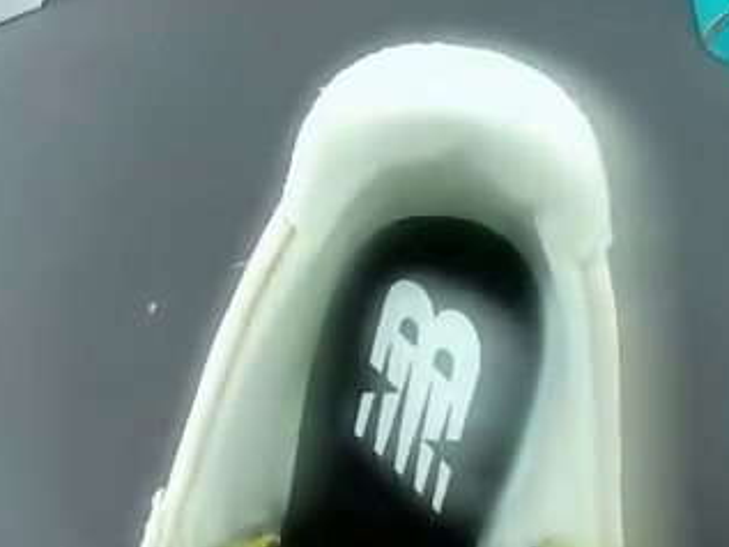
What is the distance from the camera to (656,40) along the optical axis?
182 mm

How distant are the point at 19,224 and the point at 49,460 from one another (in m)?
0.115

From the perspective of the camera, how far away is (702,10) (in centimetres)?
17.5

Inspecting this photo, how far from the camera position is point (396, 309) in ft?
0.414

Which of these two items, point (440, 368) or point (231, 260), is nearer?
point (440, 368)

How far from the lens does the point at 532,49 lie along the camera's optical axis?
7.28 inches

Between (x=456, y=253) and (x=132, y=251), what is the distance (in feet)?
0.447

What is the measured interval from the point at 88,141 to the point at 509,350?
20.5cm

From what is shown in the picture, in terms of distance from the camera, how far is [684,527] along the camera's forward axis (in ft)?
0.483

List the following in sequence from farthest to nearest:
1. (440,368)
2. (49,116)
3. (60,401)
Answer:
(49,116), (60,401), (440,368)

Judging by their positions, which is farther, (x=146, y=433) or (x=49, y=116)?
(x=49, y=116)

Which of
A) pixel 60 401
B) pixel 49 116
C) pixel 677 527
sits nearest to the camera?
pixel 677 527

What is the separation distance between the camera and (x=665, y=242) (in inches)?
6.57

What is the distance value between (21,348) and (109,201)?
0.081 meters

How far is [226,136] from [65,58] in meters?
0.129

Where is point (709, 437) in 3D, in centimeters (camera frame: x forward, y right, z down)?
(15.2, 14.0, 6.1)

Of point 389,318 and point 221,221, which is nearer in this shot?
point 389,318

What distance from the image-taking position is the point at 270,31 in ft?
0.648

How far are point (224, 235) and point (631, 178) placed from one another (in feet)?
0.529

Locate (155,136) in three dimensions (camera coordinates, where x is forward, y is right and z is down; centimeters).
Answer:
(19.5, -9.1, -6.3)

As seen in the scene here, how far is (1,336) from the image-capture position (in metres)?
0.190

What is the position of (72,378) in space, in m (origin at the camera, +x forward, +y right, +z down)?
(0.182, -0.129, 0.039)

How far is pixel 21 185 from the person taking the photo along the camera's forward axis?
0.202m
